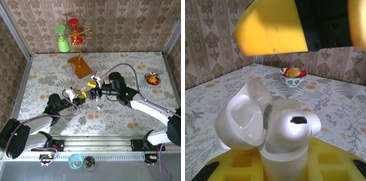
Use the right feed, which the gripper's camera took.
sensor-to-white charging case at (284, 160) distance - 2 in
the point at (312, 16) depth estimate - 5 in
distance camera to the point at (266, 75) - 28 in
